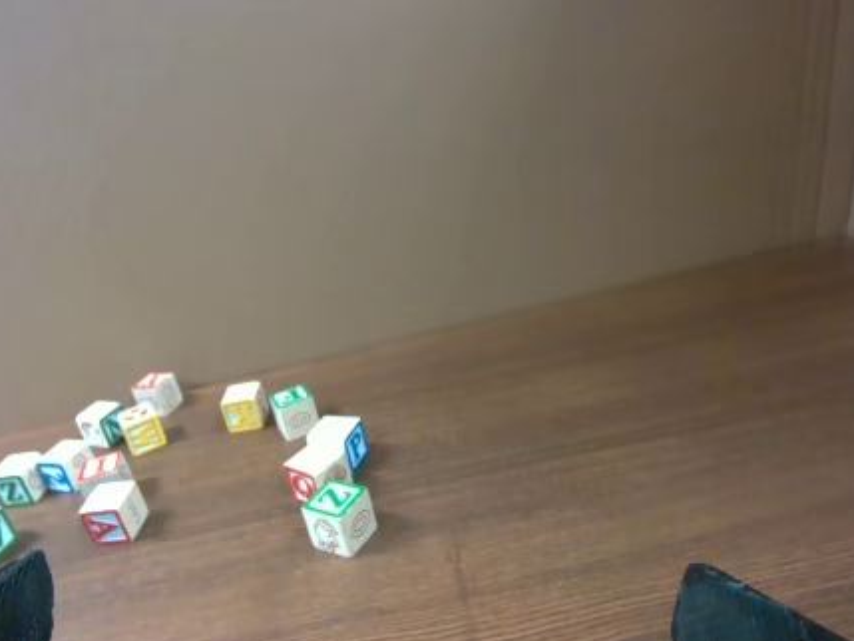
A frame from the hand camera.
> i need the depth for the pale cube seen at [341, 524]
It's about 371 mm away.
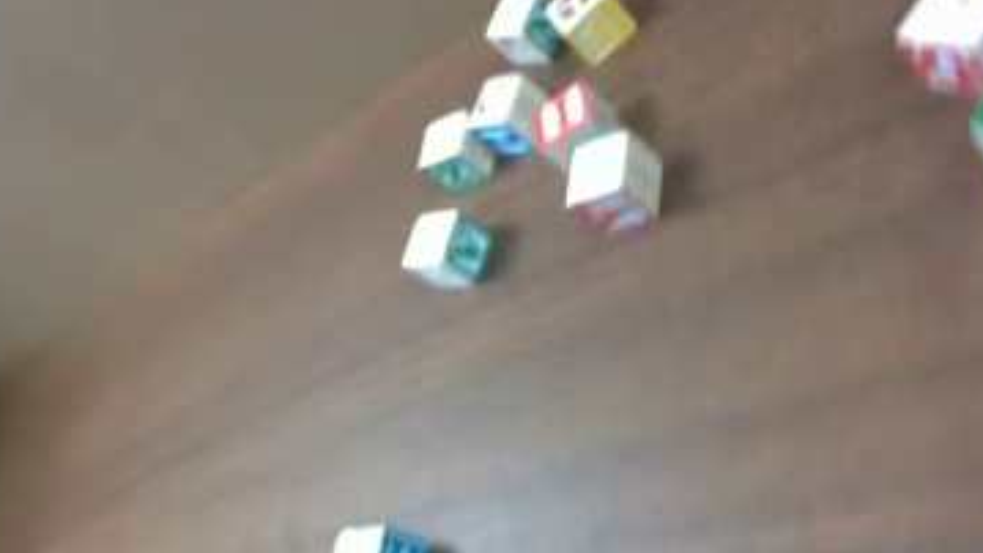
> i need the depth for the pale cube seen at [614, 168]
It's about 390 mm away.
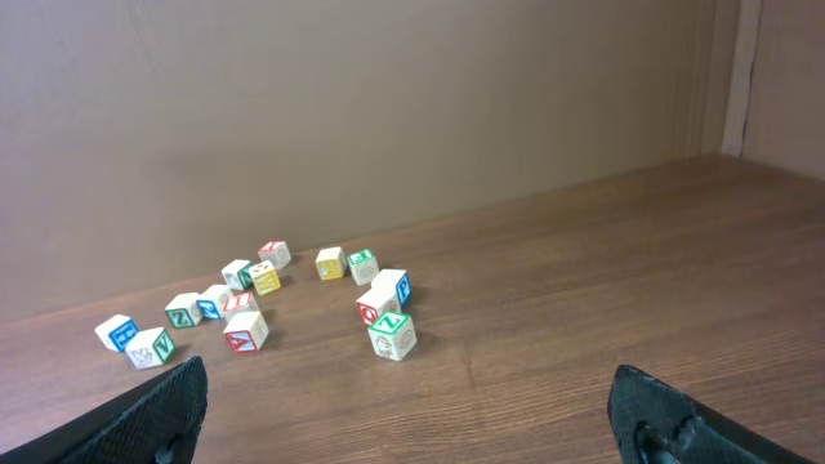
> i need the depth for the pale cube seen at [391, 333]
It's about 371 mm away.
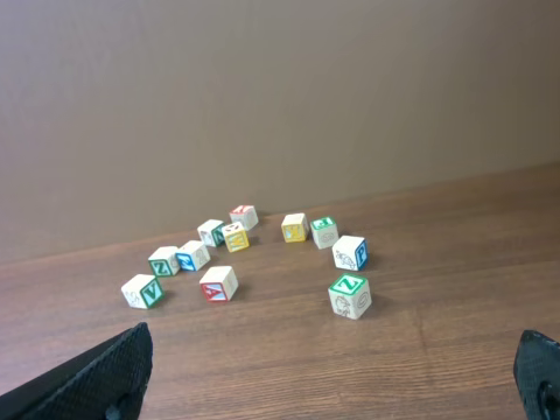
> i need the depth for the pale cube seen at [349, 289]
It's about 374 mm away.
